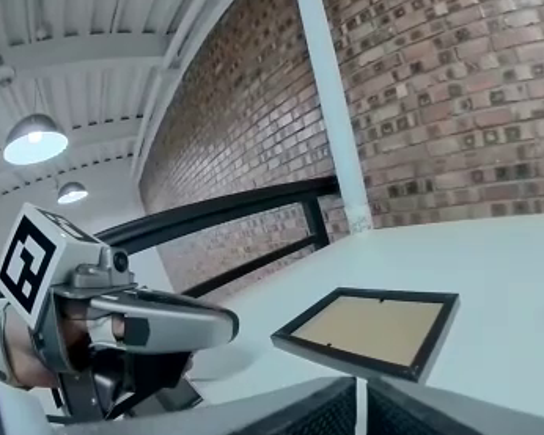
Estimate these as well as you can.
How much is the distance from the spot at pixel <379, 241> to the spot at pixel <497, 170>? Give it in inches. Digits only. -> 19.3
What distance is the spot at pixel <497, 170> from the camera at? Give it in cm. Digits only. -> 52.8
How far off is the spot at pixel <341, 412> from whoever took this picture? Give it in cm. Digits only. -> 7.8
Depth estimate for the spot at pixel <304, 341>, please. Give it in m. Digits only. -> 0.193
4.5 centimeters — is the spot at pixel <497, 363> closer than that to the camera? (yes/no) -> No.
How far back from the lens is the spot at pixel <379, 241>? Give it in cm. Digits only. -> 51.3
